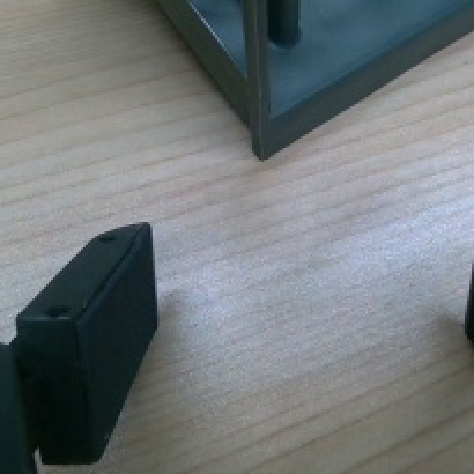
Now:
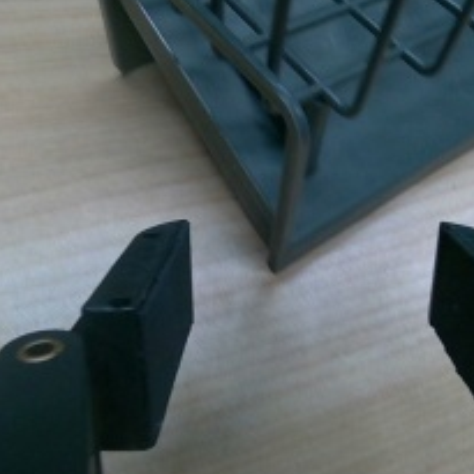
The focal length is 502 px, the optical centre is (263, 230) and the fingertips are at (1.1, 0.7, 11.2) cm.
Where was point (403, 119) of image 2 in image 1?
out of view
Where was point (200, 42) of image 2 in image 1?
out of view
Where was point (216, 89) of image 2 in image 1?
out of view
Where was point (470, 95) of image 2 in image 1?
out of view
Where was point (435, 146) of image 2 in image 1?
[439, 9]
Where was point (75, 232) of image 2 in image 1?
[40, 135]
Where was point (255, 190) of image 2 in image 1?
[230, 62]
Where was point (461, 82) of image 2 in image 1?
out of view
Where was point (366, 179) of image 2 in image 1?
[359, 48]
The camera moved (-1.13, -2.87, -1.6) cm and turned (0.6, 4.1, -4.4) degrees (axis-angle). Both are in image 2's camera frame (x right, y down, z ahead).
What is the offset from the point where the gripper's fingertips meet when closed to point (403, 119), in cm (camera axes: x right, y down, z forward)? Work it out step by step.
In image 1: out of view, so can't triangulate
Depth by eye ≈ 15.4 cm
Right of the camera = (x − centre x) × depth / focal length = (403 − 263) × 15.4 / 502 = 4.3 cm
Down from the camera = (y − centre y) × depth / focal length = (119 − 230) × 15.4 / 502 = -3.4 cm
Offset = (right, down, depth) − fingertips = (4.3, -3.4, 15.4) − (1.1, 0.7, 11.2) = (3.2, -4.1, 4.2) cm
If I closed now, would that point be between the fingertips? no
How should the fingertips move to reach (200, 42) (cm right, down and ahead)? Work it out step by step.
In image 1: out of view, so can't triangulate
Depth by eye ≈ 14.2 cm
Right of the camera = (x − centre x) × depth / focal length = (200 − 263) × 14.2 / 502 = -1.8 cm
Down from the camera = (y − centre y) × depth / focal length = (42 − 230) × 14.2 / 502 = -5.3 cm
Offset = (right, down, depth) − fingertips = (-1.8, -5.3, 14.2) − (1.1, 0.7, 11.2) = (-2.9, -6.0, 3.0) cm
If I closed now, would that point be between the fingertips? no
